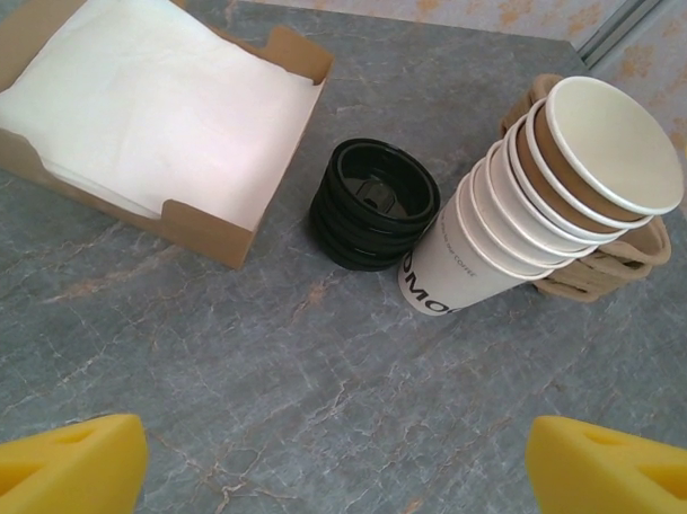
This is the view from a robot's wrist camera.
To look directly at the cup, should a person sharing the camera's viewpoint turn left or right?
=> Right
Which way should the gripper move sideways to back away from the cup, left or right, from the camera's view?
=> Left
